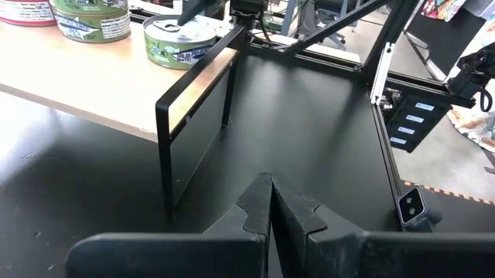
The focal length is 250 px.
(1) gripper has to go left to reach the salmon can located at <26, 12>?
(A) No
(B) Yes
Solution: B
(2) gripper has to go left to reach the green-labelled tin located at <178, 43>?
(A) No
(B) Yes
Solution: B
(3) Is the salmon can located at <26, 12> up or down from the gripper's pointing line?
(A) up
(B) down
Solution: A
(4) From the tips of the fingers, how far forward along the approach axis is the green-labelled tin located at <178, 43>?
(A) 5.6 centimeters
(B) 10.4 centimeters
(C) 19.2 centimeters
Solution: C
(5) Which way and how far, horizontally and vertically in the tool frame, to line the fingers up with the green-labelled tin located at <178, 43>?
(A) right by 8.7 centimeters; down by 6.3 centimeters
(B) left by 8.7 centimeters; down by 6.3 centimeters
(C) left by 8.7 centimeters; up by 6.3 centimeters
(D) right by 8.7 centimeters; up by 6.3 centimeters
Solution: C
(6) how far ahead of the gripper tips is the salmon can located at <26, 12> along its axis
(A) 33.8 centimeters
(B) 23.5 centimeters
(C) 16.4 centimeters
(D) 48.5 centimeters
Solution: B
